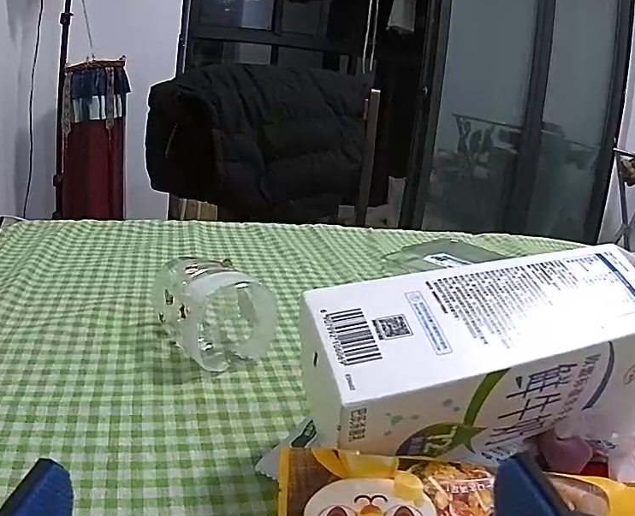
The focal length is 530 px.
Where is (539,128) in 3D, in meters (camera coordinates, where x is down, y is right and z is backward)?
(-0.656, 1.098, -2.393)

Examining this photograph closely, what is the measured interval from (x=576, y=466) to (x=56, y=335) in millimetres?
368

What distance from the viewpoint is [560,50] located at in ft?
7.584

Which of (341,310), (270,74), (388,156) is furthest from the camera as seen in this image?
(388,156)

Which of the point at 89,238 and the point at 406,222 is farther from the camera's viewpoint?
the point at 406,222

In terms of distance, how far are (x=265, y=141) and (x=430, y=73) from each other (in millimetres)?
1339

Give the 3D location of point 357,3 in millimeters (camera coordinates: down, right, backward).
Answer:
(-1720, 287, -3257)

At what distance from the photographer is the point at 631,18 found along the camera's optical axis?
2.328m

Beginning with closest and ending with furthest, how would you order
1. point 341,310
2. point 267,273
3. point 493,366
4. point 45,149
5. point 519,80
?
point 493,366 < point 341,310 < point 267,273 < point 45,149 < point 519,80

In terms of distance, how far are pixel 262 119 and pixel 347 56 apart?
8.718ft

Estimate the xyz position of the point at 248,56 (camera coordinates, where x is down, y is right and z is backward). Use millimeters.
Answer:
(-1401, -455, -3443)

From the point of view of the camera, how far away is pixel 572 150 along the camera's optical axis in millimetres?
2529

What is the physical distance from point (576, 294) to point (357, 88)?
1.066 meters

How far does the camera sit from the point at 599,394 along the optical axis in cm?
24.9

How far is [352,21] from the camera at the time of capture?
3346 mm

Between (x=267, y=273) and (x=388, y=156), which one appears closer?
(x=267, y=273)

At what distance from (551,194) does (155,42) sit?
2.050 m

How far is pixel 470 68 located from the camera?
7.278 ft

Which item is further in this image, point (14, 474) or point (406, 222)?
point (406, 222)

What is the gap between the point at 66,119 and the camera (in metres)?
1.503

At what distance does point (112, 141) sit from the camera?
61.39 inches

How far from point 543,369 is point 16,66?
1774mm

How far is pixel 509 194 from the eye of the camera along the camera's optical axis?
8.207 feet
